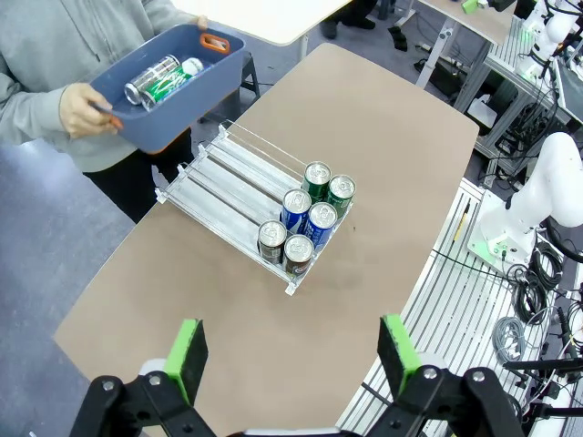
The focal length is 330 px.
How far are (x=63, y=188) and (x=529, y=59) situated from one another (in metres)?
2.782

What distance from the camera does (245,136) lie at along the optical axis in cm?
81.3

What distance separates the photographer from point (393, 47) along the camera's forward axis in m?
2.449

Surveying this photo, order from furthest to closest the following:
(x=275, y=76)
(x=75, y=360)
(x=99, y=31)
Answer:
(x=275, y=76)
(x=75, y=360)
(x=99, y=31)

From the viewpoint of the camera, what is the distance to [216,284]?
65.9cm

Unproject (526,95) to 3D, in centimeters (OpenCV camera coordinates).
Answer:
(129.4, -69.5, 138.5)

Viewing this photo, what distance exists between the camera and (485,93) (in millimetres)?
1917

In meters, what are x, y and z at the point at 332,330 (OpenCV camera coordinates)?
(0.080, 0.222, 0.640)

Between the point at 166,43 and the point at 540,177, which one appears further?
the point at 540,177

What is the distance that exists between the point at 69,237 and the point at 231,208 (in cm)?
140.8

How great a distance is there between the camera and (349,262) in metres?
0.701

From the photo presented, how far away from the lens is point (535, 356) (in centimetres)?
74.0

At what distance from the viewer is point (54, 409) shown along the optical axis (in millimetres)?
1162

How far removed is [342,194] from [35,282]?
179.3 cm

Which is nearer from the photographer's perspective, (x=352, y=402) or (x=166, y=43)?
(x=166, y=43)

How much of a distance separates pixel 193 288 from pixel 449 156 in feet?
2.484

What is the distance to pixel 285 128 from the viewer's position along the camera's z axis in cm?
83.2

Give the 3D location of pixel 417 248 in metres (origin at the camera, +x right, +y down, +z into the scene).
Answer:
(0.292, 0.064, 0.727)

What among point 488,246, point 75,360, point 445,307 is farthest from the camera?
point 488,246

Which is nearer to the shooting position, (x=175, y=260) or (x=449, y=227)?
(x=175, y=260)

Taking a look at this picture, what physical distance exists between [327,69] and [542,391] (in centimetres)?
120.0

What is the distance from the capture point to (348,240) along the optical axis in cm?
72.1

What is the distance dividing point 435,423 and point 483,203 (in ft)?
2.260
